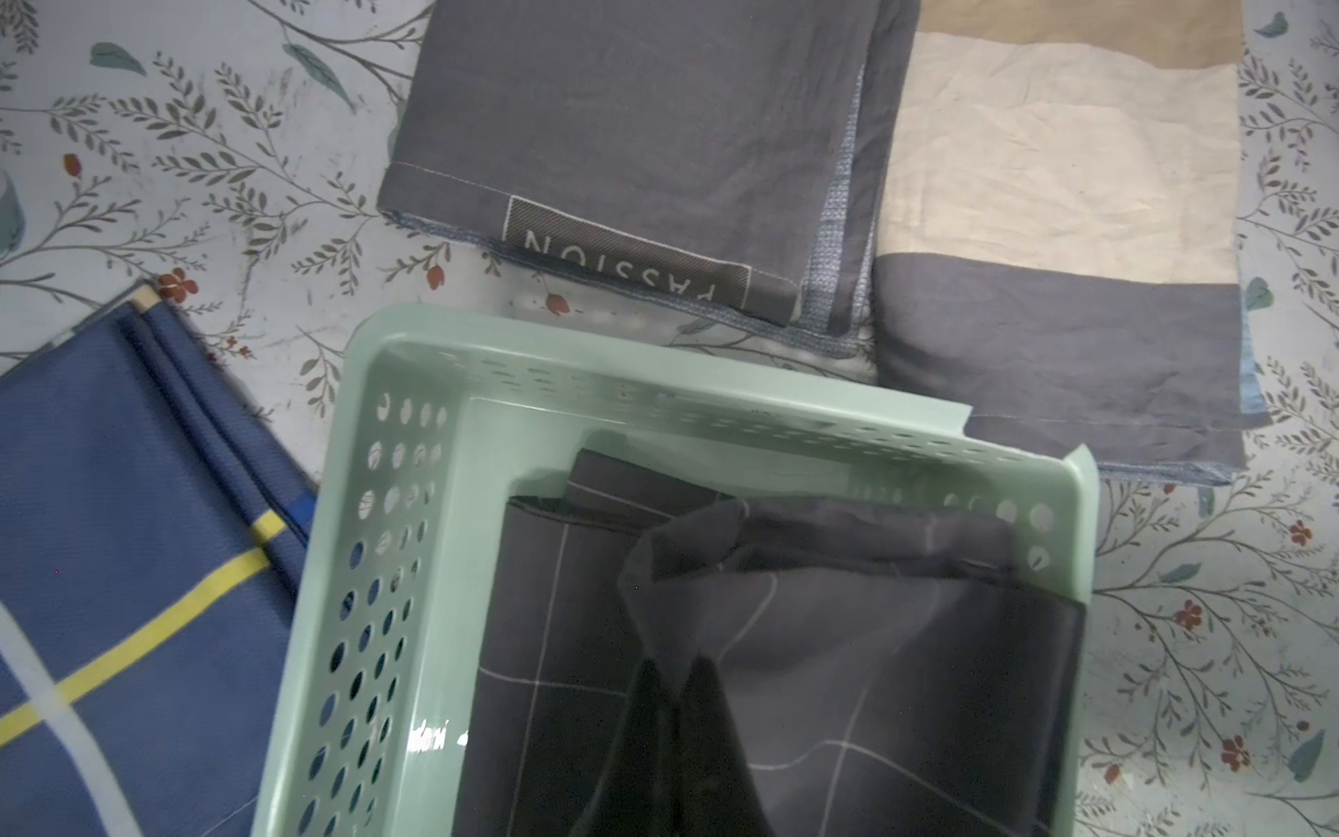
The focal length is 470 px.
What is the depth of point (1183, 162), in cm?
25.0
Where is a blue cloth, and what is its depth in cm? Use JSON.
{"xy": [141, 466], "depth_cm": 18.6}
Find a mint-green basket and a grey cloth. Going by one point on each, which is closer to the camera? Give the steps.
Mint-green basket: at (356, 734), depth ≈ 15.4 cm
Grey cloth: at (648, 146), depth ≈ 21.6 cm
Comparison: 15.4 < 21.6
Answer: mint-green basket
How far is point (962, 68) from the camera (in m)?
0.241
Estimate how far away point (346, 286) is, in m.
0.216
